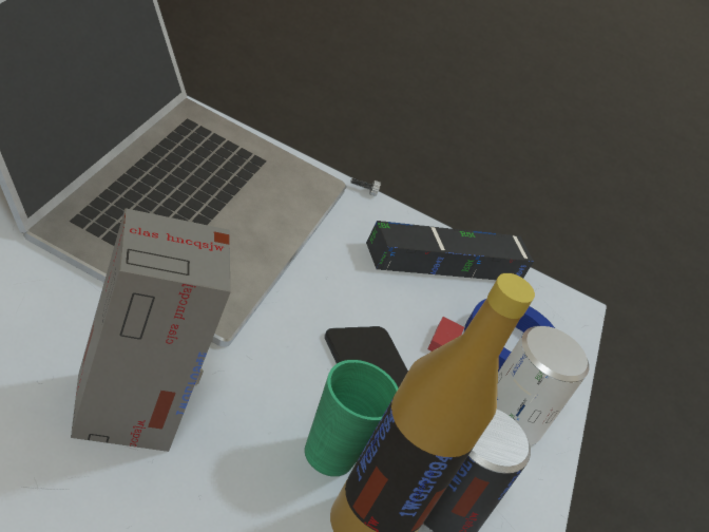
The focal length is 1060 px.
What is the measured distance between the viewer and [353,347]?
3.623ft

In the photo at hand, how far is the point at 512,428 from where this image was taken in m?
0.95

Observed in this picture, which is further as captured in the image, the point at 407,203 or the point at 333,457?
the point at 407,203

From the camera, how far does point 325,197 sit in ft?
4.19

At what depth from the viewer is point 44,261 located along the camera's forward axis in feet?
3.45

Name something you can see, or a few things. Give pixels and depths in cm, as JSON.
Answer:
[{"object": "block", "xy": [445, 333], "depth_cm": 116.4}, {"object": "can", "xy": [540, 379], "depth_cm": 103.1}, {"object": "bottle", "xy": [432, 422], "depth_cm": 81.3}, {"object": "laptop", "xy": [123, 140], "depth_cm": 120.8}]

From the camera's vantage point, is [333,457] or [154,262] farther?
[333,457]

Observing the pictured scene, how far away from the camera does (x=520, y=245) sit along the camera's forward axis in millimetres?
1303

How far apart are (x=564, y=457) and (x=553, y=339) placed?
135mm

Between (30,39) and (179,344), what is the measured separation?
410mm

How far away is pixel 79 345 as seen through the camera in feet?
3.24

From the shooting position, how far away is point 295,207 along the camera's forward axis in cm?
124.2

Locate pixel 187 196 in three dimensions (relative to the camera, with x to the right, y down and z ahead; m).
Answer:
(-0.186, -0.077, 1.183)

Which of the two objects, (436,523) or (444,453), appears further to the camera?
(436,523)

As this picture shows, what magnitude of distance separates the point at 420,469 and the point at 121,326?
260mm

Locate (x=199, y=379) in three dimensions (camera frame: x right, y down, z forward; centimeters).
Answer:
(-14.5, 10.6, 99.7)

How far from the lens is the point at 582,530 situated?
198.9 centimetres

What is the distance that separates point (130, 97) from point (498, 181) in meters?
1.72
